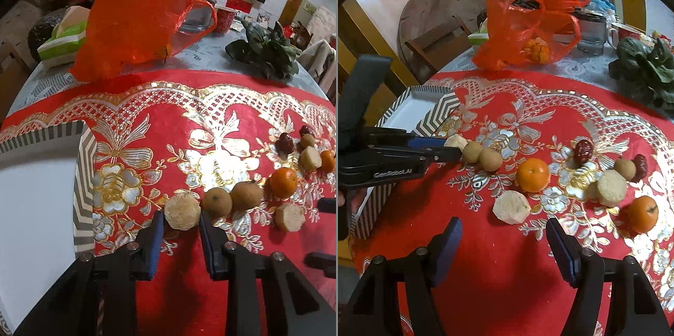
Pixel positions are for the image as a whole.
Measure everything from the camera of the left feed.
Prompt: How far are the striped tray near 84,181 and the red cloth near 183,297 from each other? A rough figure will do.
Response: around 13 cm

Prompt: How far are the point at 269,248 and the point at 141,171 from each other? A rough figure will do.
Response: around 15 cm

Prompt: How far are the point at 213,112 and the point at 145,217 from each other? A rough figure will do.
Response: around 14 cm

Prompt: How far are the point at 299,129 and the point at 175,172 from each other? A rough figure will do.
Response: around 21 cm

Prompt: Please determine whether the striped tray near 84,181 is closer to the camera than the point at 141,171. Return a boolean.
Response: true

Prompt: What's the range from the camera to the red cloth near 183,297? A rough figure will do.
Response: around 10 cm

